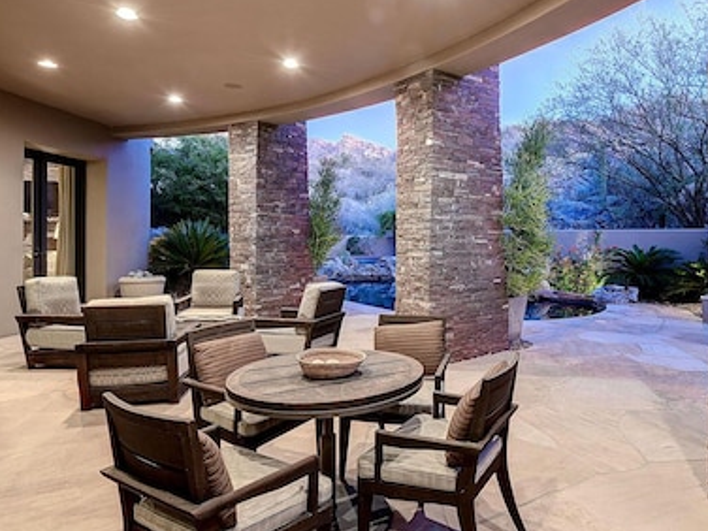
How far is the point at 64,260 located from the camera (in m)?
9.29

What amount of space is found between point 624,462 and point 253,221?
6178 millimetres

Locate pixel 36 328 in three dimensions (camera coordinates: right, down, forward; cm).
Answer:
(-299, 61, 564)

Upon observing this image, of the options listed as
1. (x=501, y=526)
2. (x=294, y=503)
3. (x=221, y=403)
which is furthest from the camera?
(x=221, y=403)

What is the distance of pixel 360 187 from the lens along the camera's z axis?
23281 mm

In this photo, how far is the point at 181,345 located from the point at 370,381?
287 centimetres

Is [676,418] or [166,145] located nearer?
[676,418]

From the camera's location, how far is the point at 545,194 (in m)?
5.76

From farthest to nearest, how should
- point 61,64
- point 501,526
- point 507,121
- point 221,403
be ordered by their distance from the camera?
point 507,121 → point 61,64 → point 221,403 → point 501,526

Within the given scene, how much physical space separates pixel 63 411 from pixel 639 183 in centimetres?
1440

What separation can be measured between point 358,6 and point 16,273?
597cm

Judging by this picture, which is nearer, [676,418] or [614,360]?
[676,418]

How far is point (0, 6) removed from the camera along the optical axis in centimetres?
453

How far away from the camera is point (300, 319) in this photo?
498 cm

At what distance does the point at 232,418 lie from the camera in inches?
107

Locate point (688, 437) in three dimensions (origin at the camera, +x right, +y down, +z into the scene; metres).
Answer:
(2.19, 1.13, 3.03)

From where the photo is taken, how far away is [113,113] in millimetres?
8334

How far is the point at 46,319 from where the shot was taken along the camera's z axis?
5.48m

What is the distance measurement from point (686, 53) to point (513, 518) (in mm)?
14796

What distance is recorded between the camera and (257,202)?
783 centimetres

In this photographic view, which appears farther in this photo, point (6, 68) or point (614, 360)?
point (6, 68)

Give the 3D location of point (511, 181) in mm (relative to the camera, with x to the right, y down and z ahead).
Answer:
(1947, -1024, 5970)

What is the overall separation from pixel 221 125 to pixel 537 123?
4.90m
